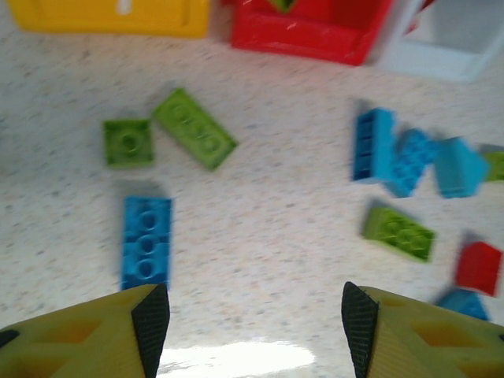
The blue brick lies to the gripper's left.
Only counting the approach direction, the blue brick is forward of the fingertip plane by 10 centimeters.
